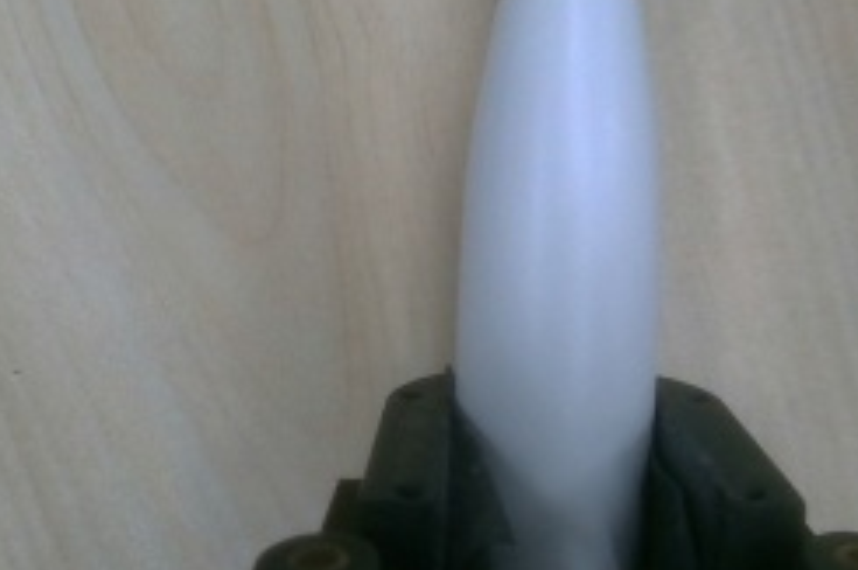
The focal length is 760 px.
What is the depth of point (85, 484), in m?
0.119
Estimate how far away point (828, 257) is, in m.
0.113
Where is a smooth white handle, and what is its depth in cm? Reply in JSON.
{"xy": [558, 316], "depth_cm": 8.2}
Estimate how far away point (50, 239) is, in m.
0.112
